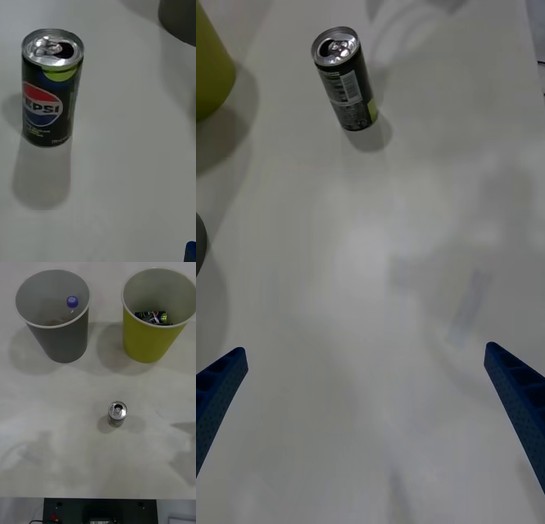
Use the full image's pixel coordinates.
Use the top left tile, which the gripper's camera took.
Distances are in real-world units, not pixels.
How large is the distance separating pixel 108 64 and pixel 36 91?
0.179m

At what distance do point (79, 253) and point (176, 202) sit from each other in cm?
10.6

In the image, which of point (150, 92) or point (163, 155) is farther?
point (150, 92)

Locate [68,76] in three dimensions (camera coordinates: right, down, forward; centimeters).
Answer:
(-2.4, -4.4, 29.8)

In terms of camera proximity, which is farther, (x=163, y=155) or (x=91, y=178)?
(x=163, y=155)

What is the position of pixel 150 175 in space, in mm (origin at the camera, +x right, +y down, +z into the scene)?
(49, 43, 358)

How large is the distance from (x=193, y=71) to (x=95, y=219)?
0.835 feet

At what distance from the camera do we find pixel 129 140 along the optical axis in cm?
38.4

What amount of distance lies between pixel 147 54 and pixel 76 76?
20.5cm

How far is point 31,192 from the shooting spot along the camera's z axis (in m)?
0.318

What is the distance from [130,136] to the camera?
0.388 m

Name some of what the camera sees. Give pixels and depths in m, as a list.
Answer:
- red-white-blue logo (43, 106): 0.315 m

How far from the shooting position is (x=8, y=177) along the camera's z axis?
0.325 meters

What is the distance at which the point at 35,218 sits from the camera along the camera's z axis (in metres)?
0.303

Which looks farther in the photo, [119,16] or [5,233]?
[119,16]

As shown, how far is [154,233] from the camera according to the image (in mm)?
316

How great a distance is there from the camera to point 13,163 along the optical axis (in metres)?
0.336

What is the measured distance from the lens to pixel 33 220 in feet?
0.987
